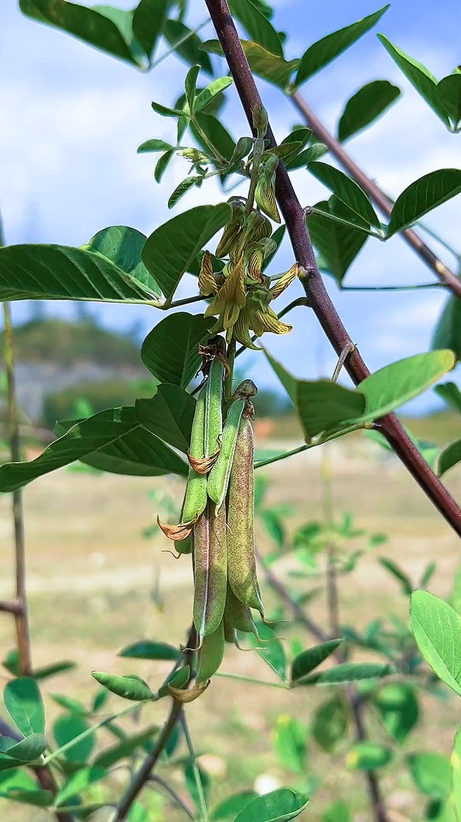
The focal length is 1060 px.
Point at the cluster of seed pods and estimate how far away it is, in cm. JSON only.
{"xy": [220, 517], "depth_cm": 22.6}
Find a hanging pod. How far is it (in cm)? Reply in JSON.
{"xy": [243, 520], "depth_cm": 22.5}
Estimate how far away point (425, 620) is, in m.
0.230
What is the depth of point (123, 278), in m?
0.237
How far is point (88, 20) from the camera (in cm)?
28.3
